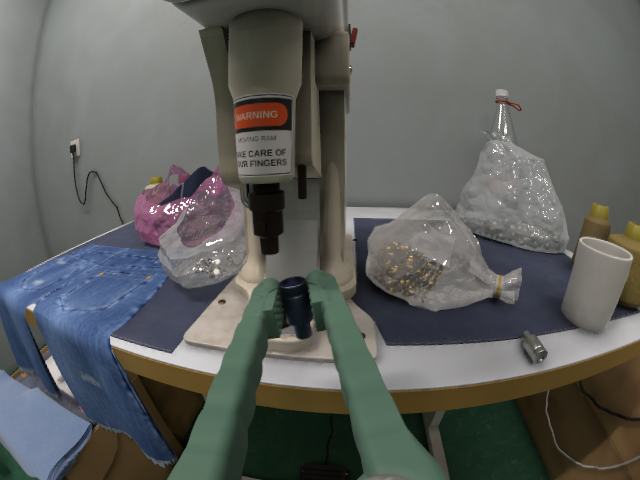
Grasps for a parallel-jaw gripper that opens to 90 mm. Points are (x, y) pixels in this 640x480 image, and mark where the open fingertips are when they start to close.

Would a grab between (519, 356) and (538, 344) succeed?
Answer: Yes

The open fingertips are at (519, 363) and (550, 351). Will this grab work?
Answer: Yes

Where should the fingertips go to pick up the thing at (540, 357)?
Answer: [[513, 330], [544, 371]]

